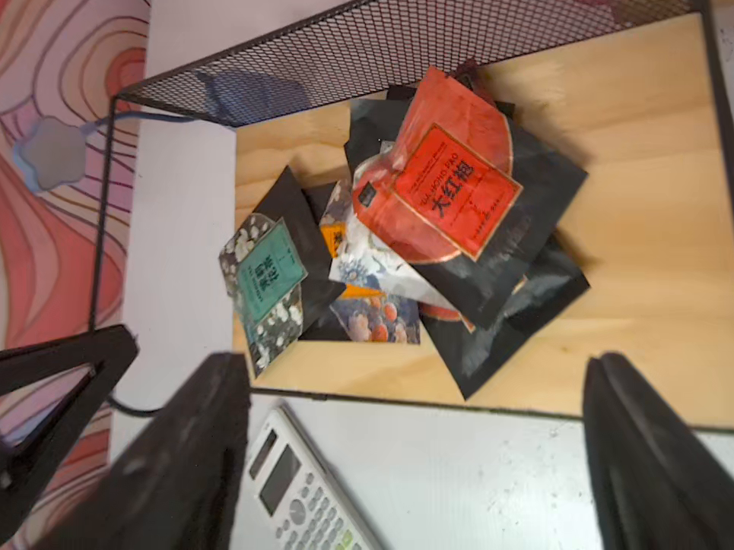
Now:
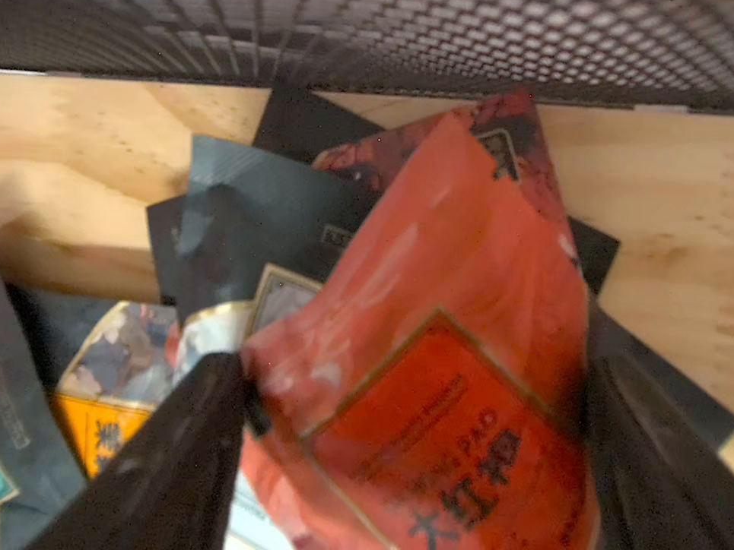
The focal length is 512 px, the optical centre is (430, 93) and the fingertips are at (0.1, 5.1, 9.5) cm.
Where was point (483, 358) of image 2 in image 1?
[450, 136]
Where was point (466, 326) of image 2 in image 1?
[443, 126]
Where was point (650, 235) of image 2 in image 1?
[532, 102]
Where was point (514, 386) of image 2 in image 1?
[463, 145]
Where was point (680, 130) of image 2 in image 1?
[536, 59]
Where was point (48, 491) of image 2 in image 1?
[318, 269]
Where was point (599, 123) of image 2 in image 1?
[506, 66]
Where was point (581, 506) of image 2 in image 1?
[502, 192]
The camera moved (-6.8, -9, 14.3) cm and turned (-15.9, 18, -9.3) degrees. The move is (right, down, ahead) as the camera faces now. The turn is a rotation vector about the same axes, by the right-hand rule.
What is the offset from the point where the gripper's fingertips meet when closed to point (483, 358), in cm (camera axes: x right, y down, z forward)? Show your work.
In image 1: (450, 136)
Lens distortion: small
With the camera's turn undone = (450, 136) rotated by (15.9, -18, 9.3) degrees = (288, -20)
Disparity in y = -20 - 358 = -378 px
Pixels from centre = -20 - 93 = -113 px
Depth = (focal length × move down - pixels from centre × move ahead) / disparity = (512 × (-9) - (-113) × 14.3) / (-378) = (-4608 - (-1615.9)) / (-378) = -2992.1 / (-378) = 7.9 cm
Right of the camera ≈ 0.8 cm
Down from the camera ≈ 3.8 cm
From the fingertips = (right, down, depth) - fingertips = (0.8, 3.8, 7.9) - (0.1, 5.1, 9.5) = (0.7, -1.3, -1.6) cm
Between the fingers? no
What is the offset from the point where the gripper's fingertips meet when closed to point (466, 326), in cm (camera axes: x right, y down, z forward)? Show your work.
In image 1: (443, 126)
Lens distortion: small
With the camera's turn undone = (443, 126) rotated by (15.9, -18, 9.3) degrees = (282, -32)
Disparity in y = -32 - 326 = -358 px
Pixels from centre = -32 - 93 = -125 px
Depth = (focal length × move down - pixels from centre × move ahead) / disparity = (512 × (-9) - (-125) × 14.3) / (-358) = (-4608 - (-1787.5)) / (-358) = -2820.5 / (-358) = 7.9 cm
Right of the camera ≈ 0.6 cm
Down from the camera ≈ 3.3 cm
From the fingertips = (right, down, depth) - fingertips = (0.6, 3.3, 7.9) - (0.1, 5.1, 9.5) = (0.5, -1.8, -1.6) cm
Between the fingers? no
